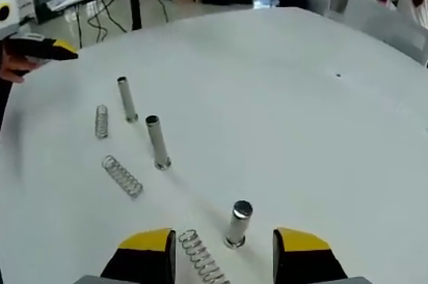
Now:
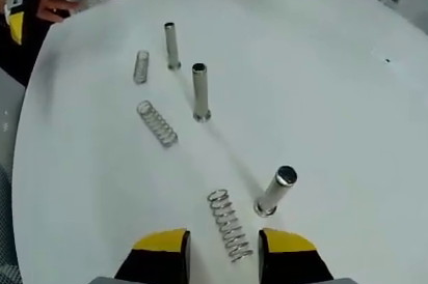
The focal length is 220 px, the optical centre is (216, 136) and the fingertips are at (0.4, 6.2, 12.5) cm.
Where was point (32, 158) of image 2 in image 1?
[11, 217]
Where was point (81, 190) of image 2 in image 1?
[61, 245]
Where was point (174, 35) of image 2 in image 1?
[127, 89]
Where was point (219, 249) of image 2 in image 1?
[198, 282]
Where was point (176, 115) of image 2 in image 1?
[138, 166]
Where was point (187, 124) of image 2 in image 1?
[150, 174]
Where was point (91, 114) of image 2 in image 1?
[60, 172]
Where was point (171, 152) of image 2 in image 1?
[139, 202]
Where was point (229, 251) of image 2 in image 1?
out of view
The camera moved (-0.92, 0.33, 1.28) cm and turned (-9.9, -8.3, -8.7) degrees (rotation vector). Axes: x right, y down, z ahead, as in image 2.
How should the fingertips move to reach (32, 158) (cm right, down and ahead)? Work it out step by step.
Match in image 1: (11, 217)
Lens distortion: too large to triangulate
Estimated depth: about 17.3 cm
Right of the camera: about -19.6 cm
Down from the camera: about 2.3 cm
Offset = (right, down, depth) - fingertips = (-19.6, 2.3, 17.3) - (0.4, 6.2, 12.5) = (-20.0, -3.9, 4.8) cm
If I closed now, would that point be between the fingertips? no
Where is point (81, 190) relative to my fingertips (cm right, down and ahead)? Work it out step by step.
Match in image 1: (61, 245)
Lens distortion: too large to triangulate
Estimated depth: about 15.8 cm
Right of the camera: about -11.5 cm
Down from the camera: about 4.6 cm
Offset = (right, down, depth) - fingertips = (-11.5, 4.6, 15.8) - (0.4, 6.2, 12.5) = (-11.9, -1.6, 3.3) cm
If I closed now, would that point be between the fingertips? no
